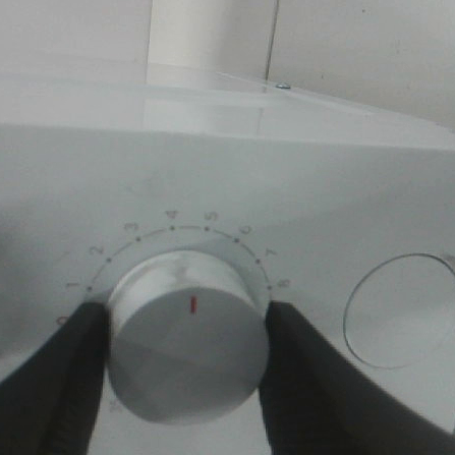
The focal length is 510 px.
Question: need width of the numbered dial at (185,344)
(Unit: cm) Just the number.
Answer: 3.4

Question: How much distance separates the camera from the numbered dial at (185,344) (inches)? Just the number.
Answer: 4.3

